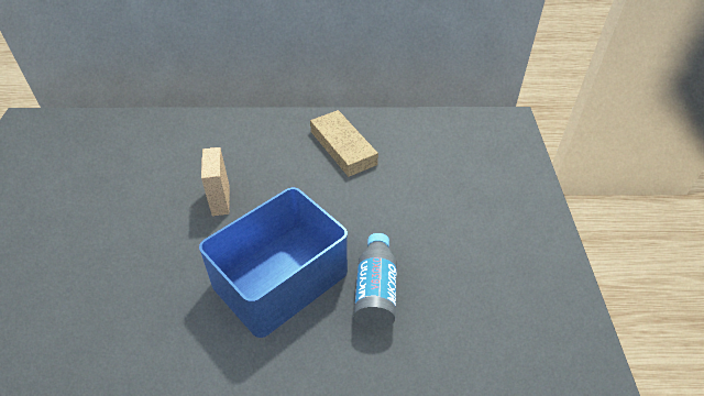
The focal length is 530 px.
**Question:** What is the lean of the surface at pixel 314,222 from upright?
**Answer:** 0°.

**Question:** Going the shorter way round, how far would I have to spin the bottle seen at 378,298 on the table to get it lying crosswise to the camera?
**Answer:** 86°.

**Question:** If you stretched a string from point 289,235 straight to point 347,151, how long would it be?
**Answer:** 184 millimeters.

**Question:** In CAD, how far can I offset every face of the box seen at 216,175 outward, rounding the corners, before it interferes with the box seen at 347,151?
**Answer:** 177 millimeters.

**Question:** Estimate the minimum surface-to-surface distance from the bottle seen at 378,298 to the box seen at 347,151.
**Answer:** 156 millimeters.

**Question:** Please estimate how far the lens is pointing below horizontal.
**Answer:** 47°.

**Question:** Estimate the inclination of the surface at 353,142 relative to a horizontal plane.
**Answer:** 0°.

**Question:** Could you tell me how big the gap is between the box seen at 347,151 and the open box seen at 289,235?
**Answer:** 130 millimeters.

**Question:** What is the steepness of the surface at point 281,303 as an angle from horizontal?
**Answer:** 90°.

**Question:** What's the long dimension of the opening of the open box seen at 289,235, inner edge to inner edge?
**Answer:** 154 millimeters.

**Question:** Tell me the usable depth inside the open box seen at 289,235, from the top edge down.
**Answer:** 83 millimeters.

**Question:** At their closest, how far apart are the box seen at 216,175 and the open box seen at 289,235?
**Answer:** 88 millimeters.

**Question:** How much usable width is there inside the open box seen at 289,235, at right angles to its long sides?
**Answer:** 114 millimeters.

